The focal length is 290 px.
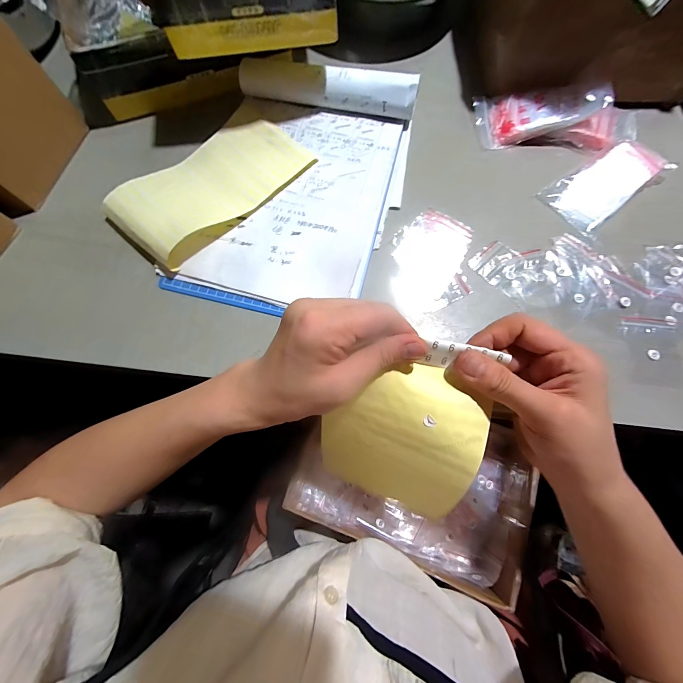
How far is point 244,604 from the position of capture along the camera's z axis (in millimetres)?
223

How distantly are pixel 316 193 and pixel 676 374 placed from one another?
40.6cm

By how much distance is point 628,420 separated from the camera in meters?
0.275

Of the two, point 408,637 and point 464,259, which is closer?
point 408,637

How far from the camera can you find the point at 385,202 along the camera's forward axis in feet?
1.107

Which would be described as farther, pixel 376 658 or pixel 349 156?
pixel 349 156

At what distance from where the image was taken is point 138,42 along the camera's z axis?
32.0 centimetres

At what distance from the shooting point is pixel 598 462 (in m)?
0.178

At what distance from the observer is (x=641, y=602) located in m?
0.206

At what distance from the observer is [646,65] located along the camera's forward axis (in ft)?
1.116

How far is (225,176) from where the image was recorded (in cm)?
34.2

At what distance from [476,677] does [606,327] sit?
12.29 inches

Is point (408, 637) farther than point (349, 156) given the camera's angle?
No

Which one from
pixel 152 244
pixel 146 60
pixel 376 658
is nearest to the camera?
pixel 376 658

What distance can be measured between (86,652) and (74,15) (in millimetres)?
631

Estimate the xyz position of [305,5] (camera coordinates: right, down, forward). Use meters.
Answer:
(-0.034, -0.321, 0.281)

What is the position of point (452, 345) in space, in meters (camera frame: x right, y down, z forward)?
(0.076, 0.003, 0.202)

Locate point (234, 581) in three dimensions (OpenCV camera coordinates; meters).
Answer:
(-0.086, 0.193, 0.237)

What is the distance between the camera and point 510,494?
1.138 ft

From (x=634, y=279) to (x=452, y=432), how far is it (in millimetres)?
276

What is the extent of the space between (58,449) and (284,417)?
0.201 m

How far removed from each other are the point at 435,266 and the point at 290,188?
18.9cm

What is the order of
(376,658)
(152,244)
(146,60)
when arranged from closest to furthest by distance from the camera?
(376,658) < (152,244) < (146,60)
